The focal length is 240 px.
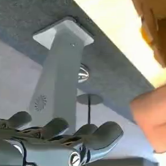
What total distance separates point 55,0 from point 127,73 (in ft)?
3.27

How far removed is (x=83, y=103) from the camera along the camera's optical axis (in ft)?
8.77

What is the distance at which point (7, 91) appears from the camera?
2.52 m

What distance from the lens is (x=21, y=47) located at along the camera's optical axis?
5.813ft

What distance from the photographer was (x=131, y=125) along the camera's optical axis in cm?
337.7

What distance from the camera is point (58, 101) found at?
4.327ft

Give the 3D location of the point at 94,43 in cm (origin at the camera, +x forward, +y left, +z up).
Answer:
(170.2, -7.6, 27.8)

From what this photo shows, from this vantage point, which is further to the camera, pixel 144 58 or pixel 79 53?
pixel 79 53

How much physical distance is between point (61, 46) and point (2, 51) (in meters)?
0.64

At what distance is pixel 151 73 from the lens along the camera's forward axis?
524 mm

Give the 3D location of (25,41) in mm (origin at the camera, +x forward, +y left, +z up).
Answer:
(1703, 422, 300)

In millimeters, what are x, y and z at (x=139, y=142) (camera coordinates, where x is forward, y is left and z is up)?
(4152, -902, -975)

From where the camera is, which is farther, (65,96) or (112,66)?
(112,66)

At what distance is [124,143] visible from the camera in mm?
4257

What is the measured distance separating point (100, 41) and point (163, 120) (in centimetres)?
114.8

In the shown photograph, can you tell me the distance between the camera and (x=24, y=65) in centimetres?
202.4

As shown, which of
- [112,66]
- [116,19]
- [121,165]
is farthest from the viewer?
[121,165]

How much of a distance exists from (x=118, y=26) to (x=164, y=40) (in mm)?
150

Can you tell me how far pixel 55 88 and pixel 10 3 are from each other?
0.57 m

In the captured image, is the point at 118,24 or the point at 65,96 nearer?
the point at 118,24

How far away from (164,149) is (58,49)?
3.040 ft

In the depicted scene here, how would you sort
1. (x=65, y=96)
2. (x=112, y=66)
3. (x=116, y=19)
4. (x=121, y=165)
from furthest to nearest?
(x=121, y=165) > (x=112, y=66) > (x=65, y=96) > (x=116, y=19)

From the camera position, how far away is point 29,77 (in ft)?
7.29
